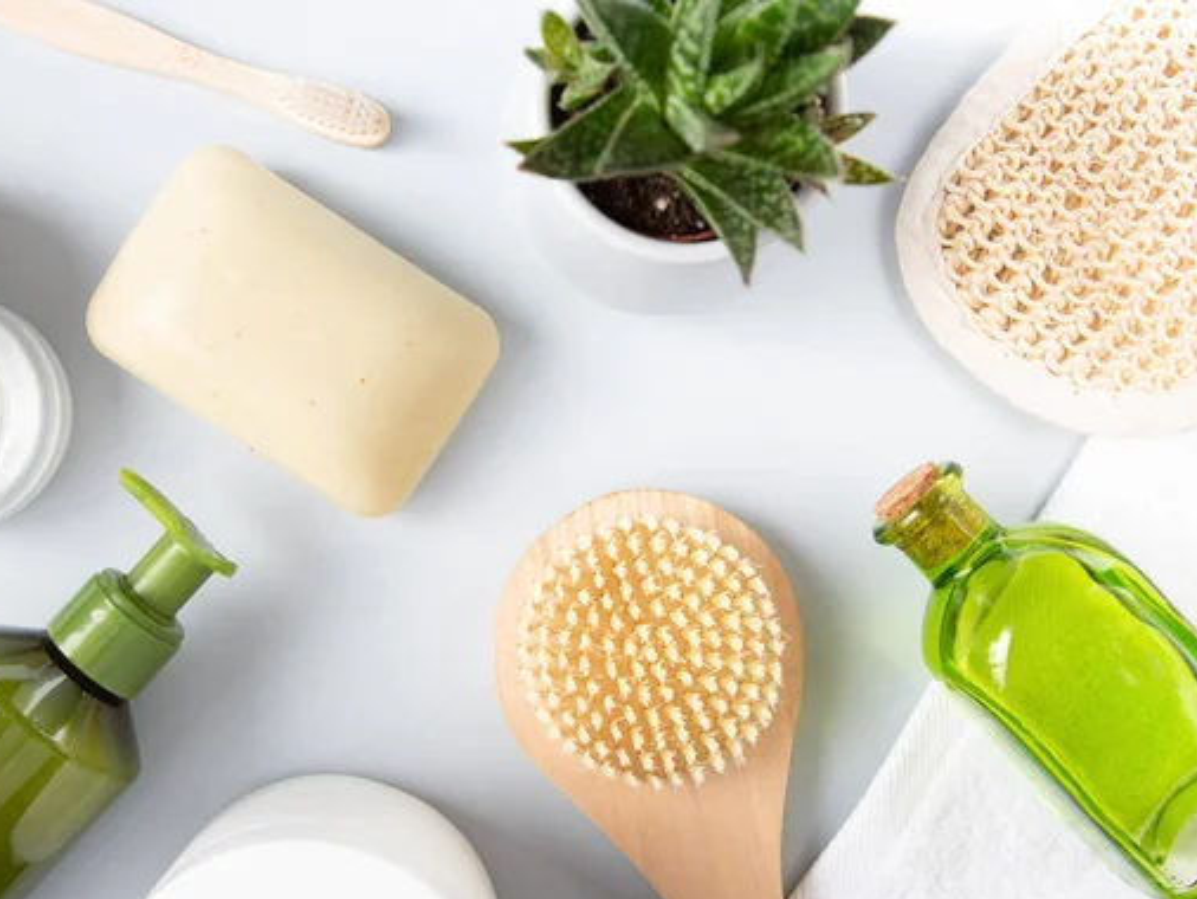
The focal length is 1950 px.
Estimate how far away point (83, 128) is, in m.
0.495
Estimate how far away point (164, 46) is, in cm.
48.7
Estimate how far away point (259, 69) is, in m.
0.489
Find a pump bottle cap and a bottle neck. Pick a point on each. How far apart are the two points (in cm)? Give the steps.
Pump bottle cap: at (138, 602), depth ~ 46.2 cm
Bottle neck: at (940, 528), depth ~ 44.2 cm
Gap in the image plane ~ 18.7 cm
Depth gap = 46.2 - 44.2 = 2.0 cm
Distance = sqrt(gap in the image plane**2 + depth gap**2) = sqrt(18.7**2 + 2.0**2) = 18.8 cm
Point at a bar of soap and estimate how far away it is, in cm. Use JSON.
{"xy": [292, 332], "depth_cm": 46.9}
